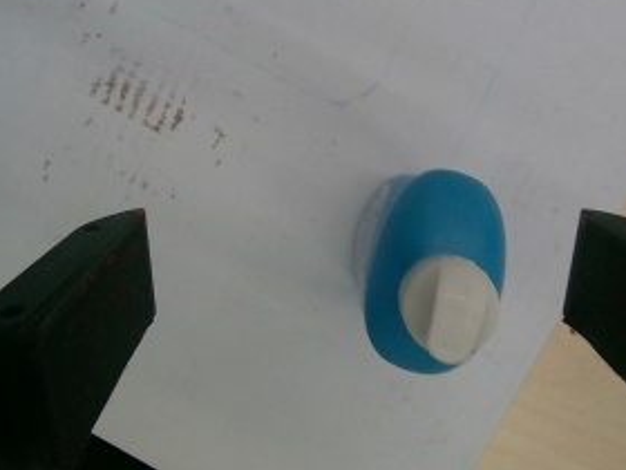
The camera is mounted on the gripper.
Pushing the white cap at (450, 303) from its right side in the image, would it travel toward the middle or the edge of the photo? the middle
Working up from the photo's lower edge, would the blue bottle at (430, 231) be met sooner than the white cap at (450, 303)? no
